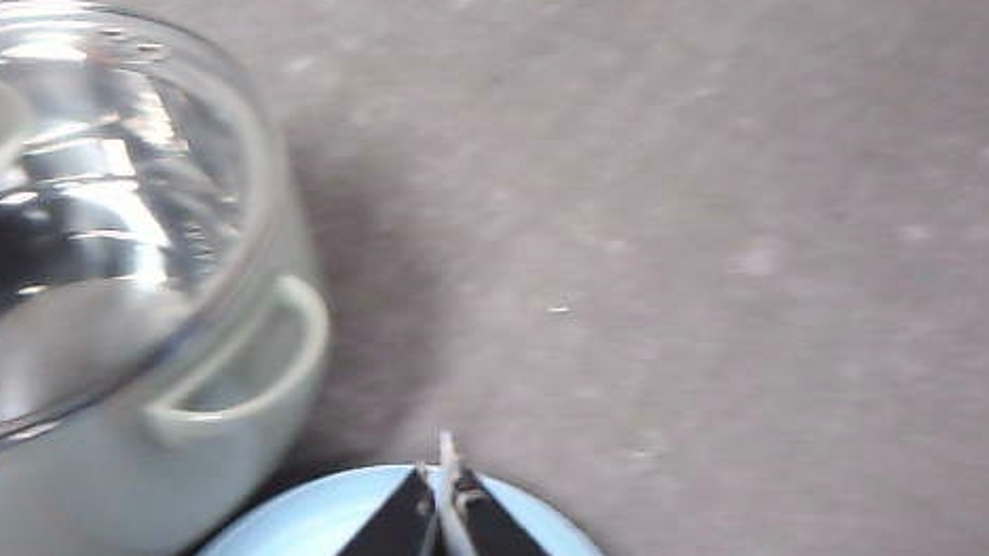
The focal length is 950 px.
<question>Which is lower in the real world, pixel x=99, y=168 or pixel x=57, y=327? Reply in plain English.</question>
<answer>It's pixel x=57, y=327.</answer>
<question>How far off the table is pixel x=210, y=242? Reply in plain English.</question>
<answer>Its height is 2.1 inches.</answer>
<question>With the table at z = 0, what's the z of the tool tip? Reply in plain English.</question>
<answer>The tips are 10.7 inches up.</answer>
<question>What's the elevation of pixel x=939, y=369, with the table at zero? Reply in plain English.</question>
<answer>Its height is 0.0 inches.</answer>
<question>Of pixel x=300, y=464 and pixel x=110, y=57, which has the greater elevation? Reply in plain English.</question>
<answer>Pixel x=110, y=57 is higher.</answer>
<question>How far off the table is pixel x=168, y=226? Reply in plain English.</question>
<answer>It's 2.0 inches up.</answer>
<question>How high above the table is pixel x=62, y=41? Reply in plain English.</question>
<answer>It's 5.5 inches up.</answer>
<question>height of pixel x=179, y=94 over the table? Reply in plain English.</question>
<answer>Its height is 5.0 inches.</answer>
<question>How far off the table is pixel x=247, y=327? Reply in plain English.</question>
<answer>It's 5.0 inches up.</answer>
